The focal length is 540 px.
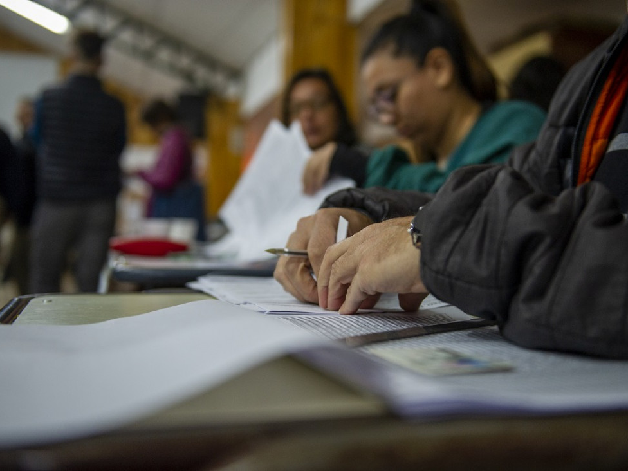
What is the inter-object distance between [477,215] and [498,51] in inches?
136

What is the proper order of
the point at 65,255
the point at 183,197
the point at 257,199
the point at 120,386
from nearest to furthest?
the point at 120,386
the point at 257,199
the point at 65,255
the point at 183,197

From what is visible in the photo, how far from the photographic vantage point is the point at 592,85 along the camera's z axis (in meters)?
0.57

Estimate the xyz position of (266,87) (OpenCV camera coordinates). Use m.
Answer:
(-0.59, -1.85, 6.75)

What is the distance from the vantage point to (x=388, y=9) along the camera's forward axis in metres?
2.98

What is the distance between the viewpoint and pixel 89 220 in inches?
84.5

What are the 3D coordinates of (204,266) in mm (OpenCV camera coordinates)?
(-164, 47, 816)

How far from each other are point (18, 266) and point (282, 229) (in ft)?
8.19

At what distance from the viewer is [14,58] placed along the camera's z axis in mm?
8301

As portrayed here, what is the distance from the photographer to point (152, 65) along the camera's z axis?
778cm

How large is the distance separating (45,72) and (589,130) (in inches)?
372

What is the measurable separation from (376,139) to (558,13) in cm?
141

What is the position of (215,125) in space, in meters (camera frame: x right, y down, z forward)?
(-1.59, -1.79, 8.78)

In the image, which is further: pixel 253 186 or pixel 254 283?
pixel 253 186

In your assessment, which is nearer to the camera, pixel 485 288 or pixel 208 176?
pixel 485 288

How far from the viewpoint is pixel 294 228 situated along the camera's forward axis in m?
0.69

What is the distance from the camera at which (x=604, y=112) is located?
569 millimetres

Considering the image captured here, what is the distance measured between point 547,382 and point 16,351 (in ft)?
0.82

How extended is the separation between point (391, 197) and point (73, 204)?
183 centimetres

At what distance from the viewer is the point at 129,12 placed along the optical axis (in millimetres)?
7030

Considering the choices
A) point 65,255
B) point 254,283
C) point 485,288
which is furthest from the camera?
point 65,255

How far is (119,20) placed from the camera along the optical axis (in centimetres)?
714
